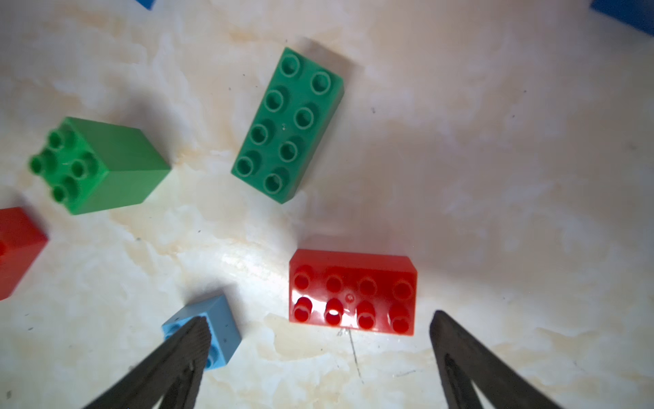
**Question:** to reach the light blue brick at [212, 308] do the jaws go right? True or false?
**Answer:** false

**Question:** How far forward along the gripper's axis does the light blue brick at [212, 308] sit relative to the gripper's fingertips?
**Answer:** Estimated 0.03 meters.

